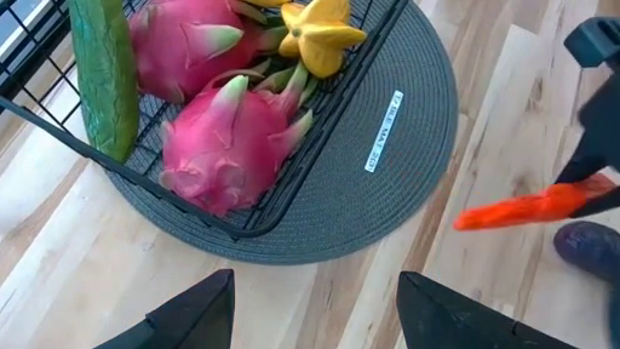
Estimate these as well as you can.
If the arms must not cross, with one working from the image's left and the other from its right, which object goes to the left arm, the yellow fruit near [319, 38] or the cucumber near [98, 22]?
Answer:
the cucumber
Panning which way, left or right, would be a mistake if you want the basket near [23, 56] centred in the shot?
Answer:
right
If the camera image were mistakenly flipped horizontally, would the cucumber near [98, 22] appear to the left or right of the gripper?
Answer:
right
